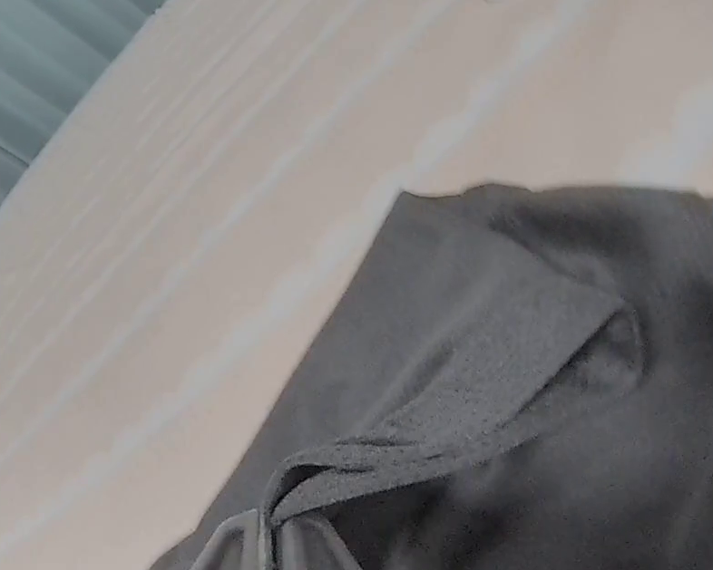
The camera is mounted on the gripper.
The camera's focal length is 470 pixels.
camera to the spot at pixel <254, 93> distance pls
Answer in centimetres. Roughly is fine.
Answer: Approximately 31 cm.
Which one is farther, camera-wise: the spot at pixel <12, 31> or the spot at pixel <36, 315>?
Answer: The spot at pixel <12, 31> is more distant.
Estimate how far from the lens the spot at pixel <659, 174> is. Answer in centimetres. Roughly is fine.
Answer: It's about 13 cm away.
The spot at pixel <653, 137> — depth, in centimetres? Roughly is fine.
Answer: Approximately 13 cm.
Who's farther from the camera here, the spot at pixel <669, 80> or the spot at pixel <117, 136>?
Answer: The spot at pixel <117, 136> is further away.
